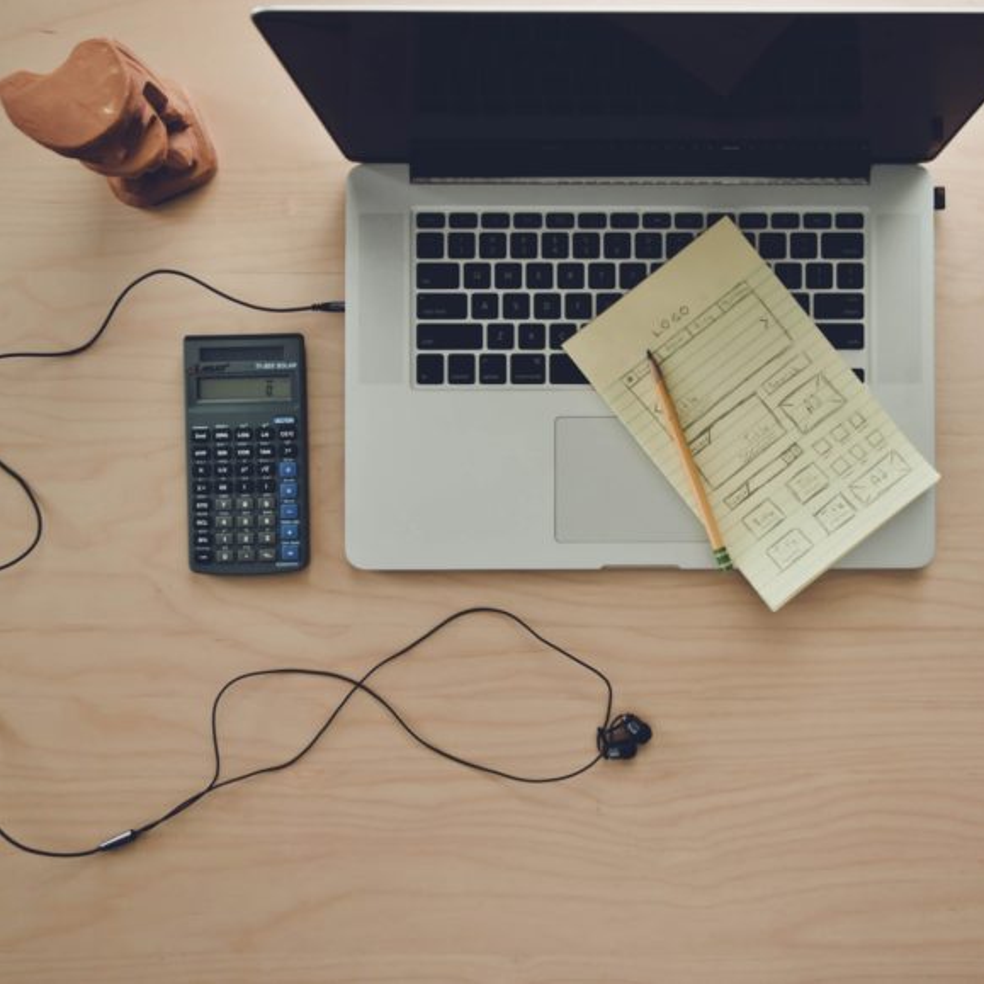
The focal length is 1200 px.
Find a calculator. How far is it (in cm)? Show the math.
Location: (247, 454)
Edges: (242, 335), (250, 573)
Size in the image = √((250 - 242)² + (573 - 335)²) = 238 px
Physical size ≈ 14.4 cm
Distance = focal length · physical size / size in the image = 1200 · 14.4 / 238 = 72.6 cm
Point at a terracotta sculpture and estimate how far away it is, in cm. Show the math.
Location: (114, 121)
Edges: (9, 73), (213, 172)
Size in the image = √((213 - 9)² + (172 - 73)²) = 227 px
Physical size ≈ 12.4 cm
Distance = focal length · physical size / size in the image = 1200 · 12.4 / 227 = 65.6 cm
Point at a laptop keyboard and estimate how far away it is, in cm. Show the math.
Location: (583, 272)
Edges: (413, 301), (862, 252)
Size in the image = √((862 - 413)² + (301 - 252)²) = 452 px
Physical size ≈ 26.8 cm
Distance = focal length · physical size / size in the image = 1200 · 26.8 / 452 = 71.2 cm
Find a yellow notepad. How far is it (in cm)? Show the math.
Location: (752, 410)
Edges: (646, 281), (855, 542)
Size in the image = √((855 - 646)² + (542 - 281)²) = 334 px
Physical size ≈ 19.8 cm
Distance = focal length · physical size / size in the image = 1200 · 19.8 / 334 = 71.1 cm
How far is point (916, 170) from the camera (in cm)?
71.0
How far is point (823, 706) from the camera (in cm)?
73.1
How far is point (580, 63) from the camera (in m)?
0.61
